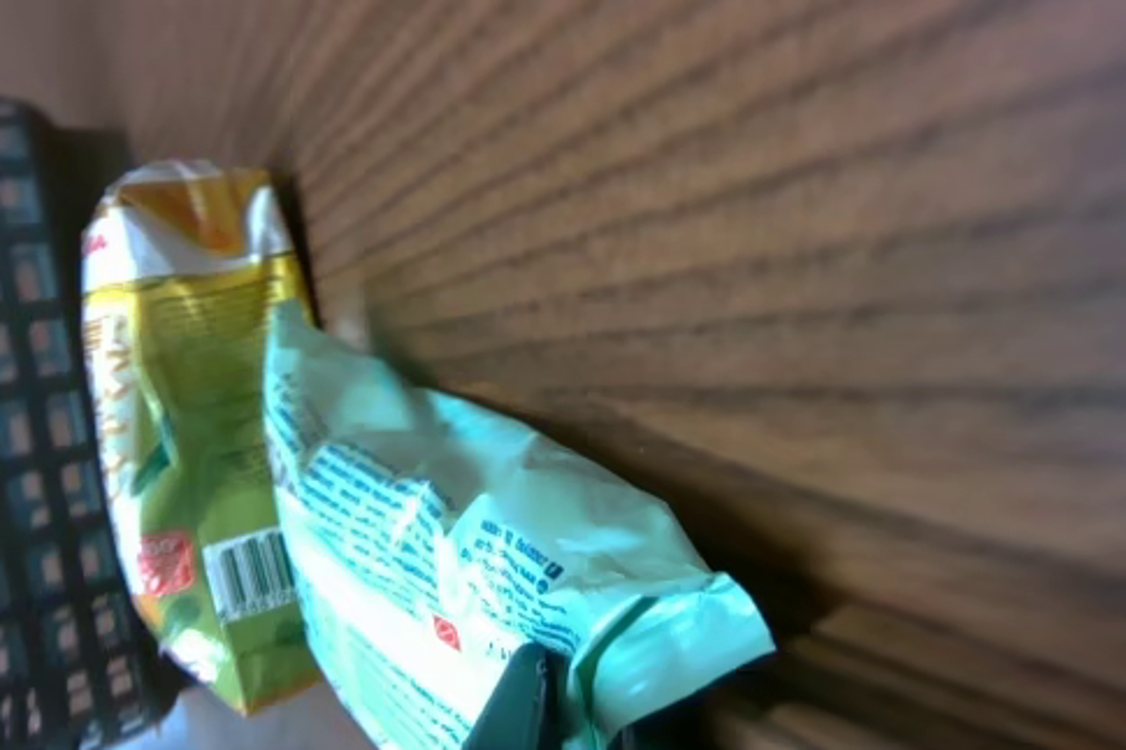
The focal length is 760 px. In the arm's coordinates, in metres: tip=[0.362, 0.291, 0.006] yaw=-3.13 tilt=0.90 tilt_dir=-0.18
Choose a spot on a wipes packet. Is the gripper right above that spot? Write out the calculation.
Wipes packet: pixel (186, 251)
Spot straight below the gripper: (673, 643)
Offset right in the image ≈ -0.136 m
Offset up in the image ≈ 0.048 m
Image right, in the arm's axes = (cos(yaw), sin(yaw)) = (cos(-3.13), sin(-3.13)) = (-1.000, -0.012)
Image up, in the arm's axes = (-sin(yaw), cos(yaw)) = (0.012, -1.000)
Move = offset right × image right + offset up × image up = -0.136 × (-1.000, -0.012) + 0.048 × (0.012, -1.000) = (0.137, -0.046) m
Target = tip + move = (0.362, 0.291) + (0.137, -0.046) = (0.499, 0.245) m
Length of the move = √(0.137² + (-0.046)²) = 0.145 m
Lined up (within 0.02 m)? 0.145 ≥ 0.02, so no
